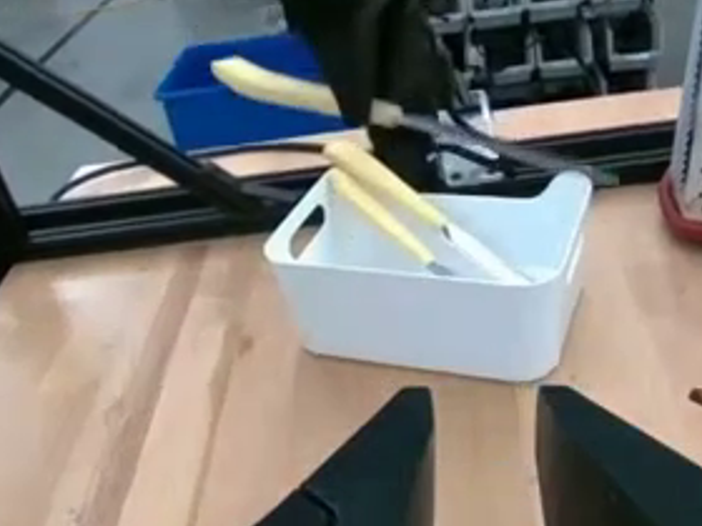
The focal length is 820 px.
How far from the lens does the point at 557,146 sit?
0.714m

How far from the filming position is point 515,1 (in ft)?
7.343

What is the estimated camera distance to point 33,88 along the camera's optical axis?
0.656 m

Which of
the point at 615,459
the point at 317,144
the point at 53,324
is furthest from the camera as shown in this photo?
the point at 317,144

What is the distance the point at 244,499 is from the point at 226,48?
2.397 m

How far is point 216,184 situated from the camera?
69.5 cm

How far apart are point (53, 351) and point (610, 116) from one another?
21.27 inches

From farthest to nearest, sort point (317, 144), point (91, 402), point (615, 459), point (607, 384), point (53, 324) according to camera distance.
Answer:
point (317, 144) > point (53, 324) > point (91, 402) > point (607, 384) > point (615, 459)

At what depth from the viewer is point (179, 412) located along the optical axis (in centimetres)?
54.2

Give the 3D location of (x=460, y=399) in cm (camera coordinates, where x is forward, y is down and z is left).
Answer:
(50.2, 8.6, -6.9)

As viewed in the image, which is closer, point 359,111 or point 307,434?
point 359,111

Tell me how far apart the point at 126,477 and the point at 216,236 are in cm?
27.3

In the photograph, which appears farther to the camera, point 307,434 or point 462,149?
point 462,149

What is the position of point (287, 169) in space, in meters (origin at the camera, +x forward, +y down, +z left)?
(0.810, -0.093, 0.062)

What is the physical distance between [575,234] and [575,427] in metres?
0.402

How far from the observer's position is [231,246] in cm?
71.0

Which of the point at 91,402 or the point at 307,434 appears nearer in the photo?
the point at 307,434

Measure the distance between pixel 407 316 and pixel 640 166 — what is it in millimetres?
295

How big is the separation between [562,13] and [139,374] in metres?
1.974

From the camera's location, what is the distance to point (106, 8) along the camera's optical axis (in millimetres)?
4584

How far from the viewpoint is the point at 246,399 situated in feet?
1.775

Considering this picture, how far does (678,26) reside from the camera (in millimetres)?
2871

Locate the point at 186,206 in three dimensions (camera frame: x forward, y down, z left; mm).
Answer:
(740, -50, 147)
